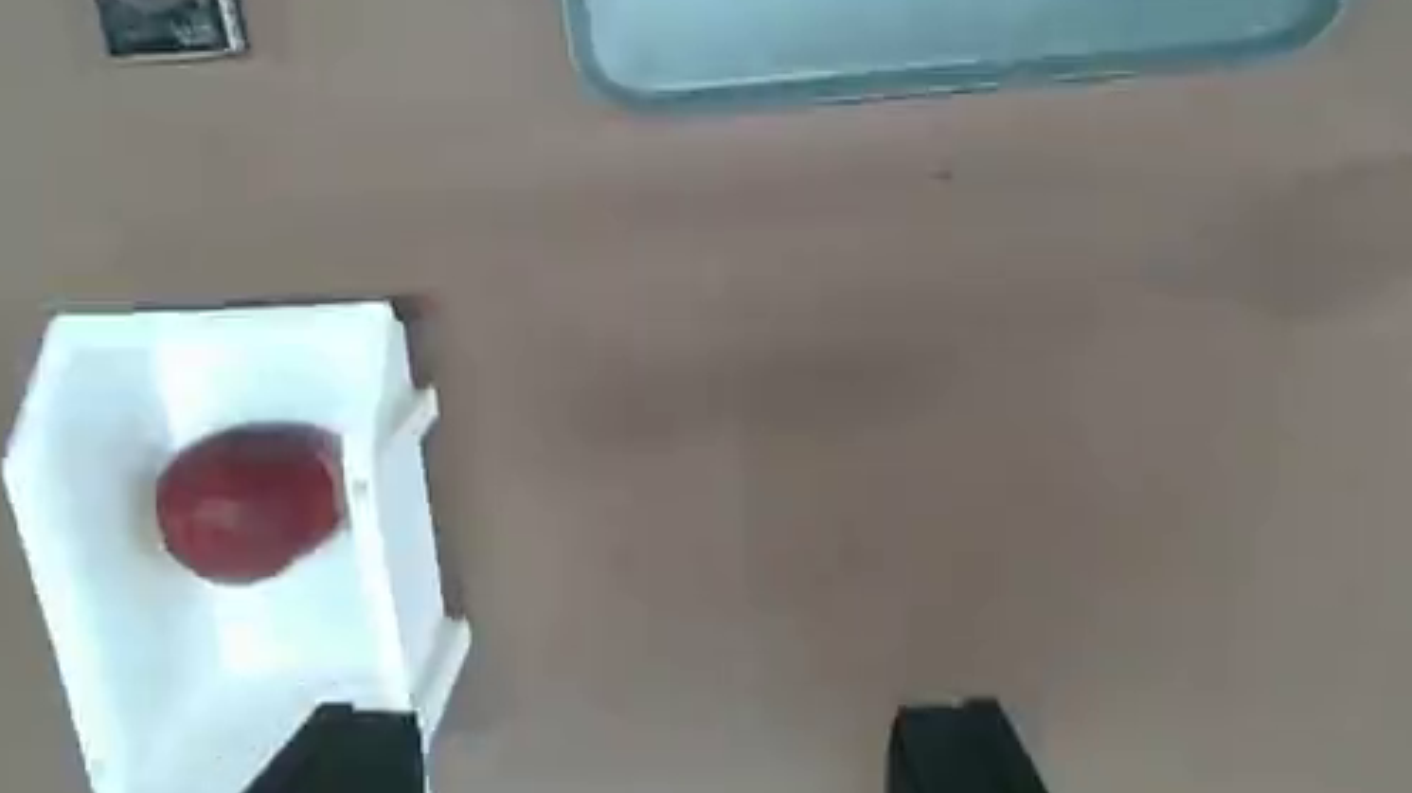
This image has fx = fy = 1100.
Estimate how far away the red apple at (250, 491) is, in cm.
52.1
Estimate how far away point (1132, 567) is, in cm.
59.3
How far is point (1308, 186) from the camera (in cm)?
52.6
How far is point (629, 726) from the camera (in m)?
0.623
